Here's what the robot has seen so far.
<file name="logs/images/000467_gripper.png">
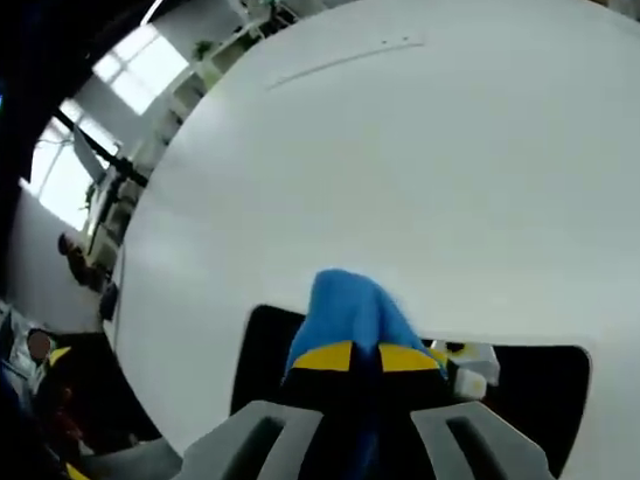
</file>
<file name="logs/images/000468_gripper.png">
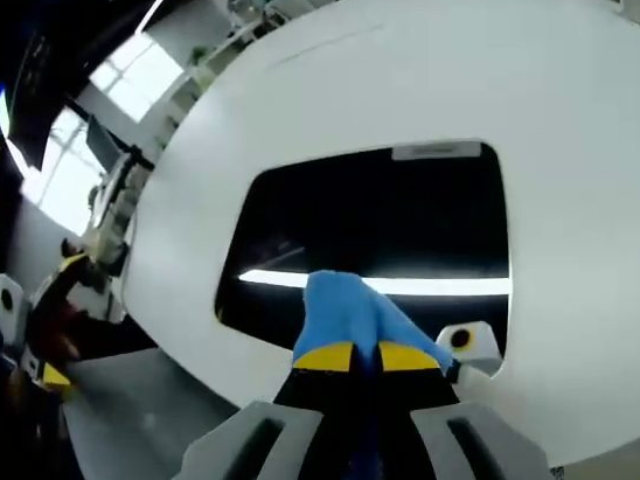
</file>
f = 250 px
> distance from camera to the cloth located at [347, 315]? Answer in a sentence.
The cloth located at [347, 315] sits about 4.7 in away.
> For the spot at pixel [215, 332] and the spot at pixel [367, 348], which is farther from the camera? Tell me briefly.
The spot at pixel [215, 332], by depth.
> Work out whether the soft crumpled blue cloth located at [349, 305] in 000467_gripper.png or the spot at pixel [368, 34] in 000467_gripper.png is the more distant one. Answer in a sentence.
That's the spot at pixel [368, 34] in 000467_gripper.png.
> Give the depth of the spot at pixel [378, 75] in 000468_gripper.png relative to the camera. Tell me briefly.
Roughly 9.5 in from the viewpoint.
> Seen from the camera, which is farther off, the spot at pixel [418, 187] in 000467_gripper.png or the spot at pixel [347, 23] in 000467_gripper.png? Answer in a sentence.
The spot at pixel [347, 23] in 000467_gripper.png lies farther out.
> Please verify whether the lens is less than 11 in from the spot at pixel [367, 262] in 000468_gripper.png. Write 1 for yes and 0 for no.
1
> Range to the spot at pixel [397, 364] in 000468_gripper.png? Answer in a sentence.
The spot at pixel [397, 364] in 000468_gripper.png sits about 3.4 in away.
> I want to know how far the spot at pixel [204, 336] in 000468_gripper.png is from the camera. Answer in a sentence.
The depth is 8.4 in.
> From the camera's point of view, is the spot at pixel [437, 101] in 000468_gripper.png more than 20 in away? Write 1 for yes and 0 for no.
0
